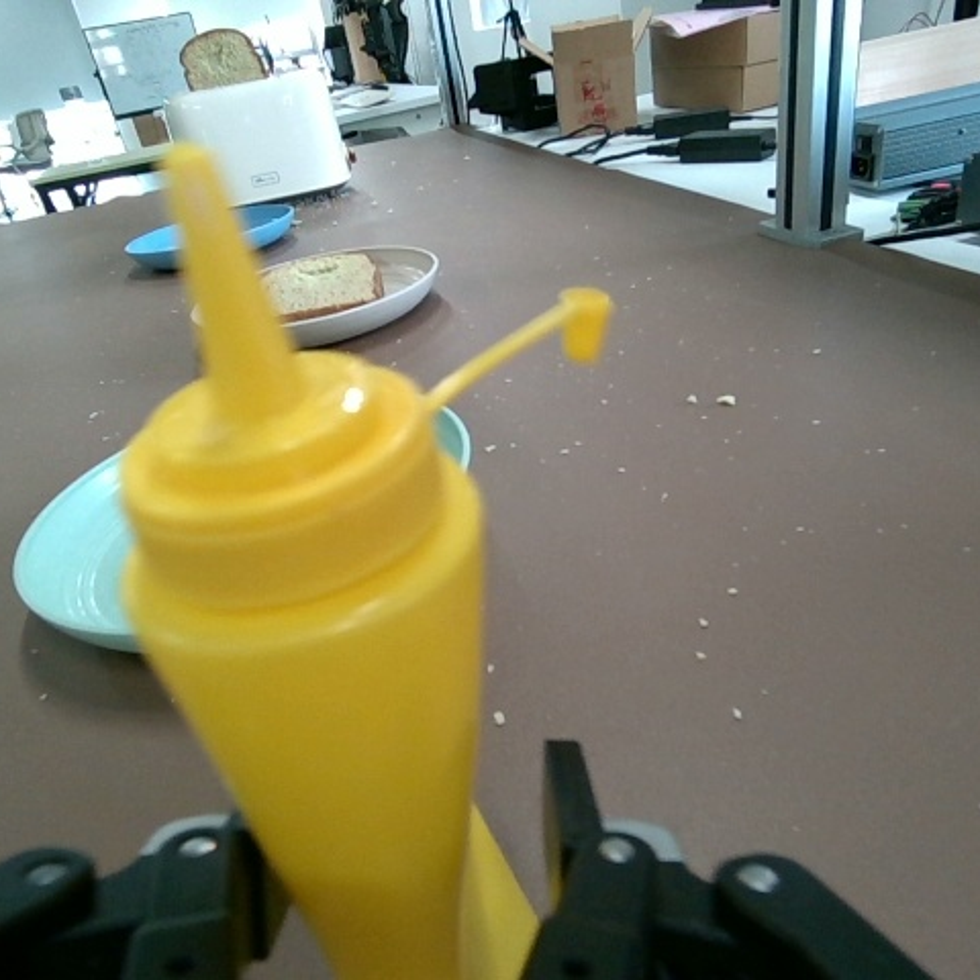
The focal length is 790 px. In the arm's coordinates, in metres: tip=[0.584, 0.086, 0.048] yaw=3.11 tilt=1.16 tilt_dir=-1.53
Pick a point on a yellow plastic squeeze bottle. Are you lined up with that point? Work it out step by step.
Yellow plastic squeeze bottle: at (305, 570)
Going straight down, the gripper lands at: (462, 877)
Offset right in the image ≈ 0.006 m (measured in the arm's xy plane; from this camera angle, the point appears left of the landing spot)
Offset up in the image ≈ -0.046 m (measured in the arm's xy plane; from this camera angle, the point appears above the landing spot)
Image right, in the arm's axes = (cos(yaw), sin(yaw)) = (cos(3.11), sin(3.11)) = (-1.000, 0.032)
Image up, in the arm's axes = (-sin(yaw), cos(yaw)) = (-0.032, -1.000)
Move = offset right · image right + offset up · image up = 0.006 · (-1.000, 0.032) + (-0.046) · (-0.032, -1.000) = (-0.005, 0.046) m
Goal = tip + move = (0.584, 0.086) + (-0.005, 0.046) = (0.579, 0.132) m
Distance to move = √((-0.005)² + 0.046²) = 0.046 m
Lined up (within 0.02 m)? 0.046 ≥ 0.02, so no
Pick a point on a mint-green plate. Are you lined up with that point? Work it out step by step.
Mint-green plate: at (74, 550)
Going straight down, the gripper lands at: (462, 877)
Offset right in the image ≈ -0.179 m
Offset up in the image ≈ 0.180 m
Image right, in the arm's axes = (cos(yaw), sin(yaw)) = (cos(3.11), sin(3.11)) = (-1.000, 0.032)
Image up, in the arm's axes = (-sin(yaw), cos(yaw)) = (-0.032, -1.000)
Move = offset right · image right + offset up · image up = -0.179 · (-1.000, 0.032) + 0.180 · (-0.032, -1.000) = (0.173, -0.186) m
Goal = tip + move = (0.584, 0.086) + (0.173, -0.186) = (0.757, -0.100) m
Distance to move = √(0.173² + (-0.186)²) = 0.254 m
Lined up (within 0.02 m)? 0.254 ≥ 0.02, so no
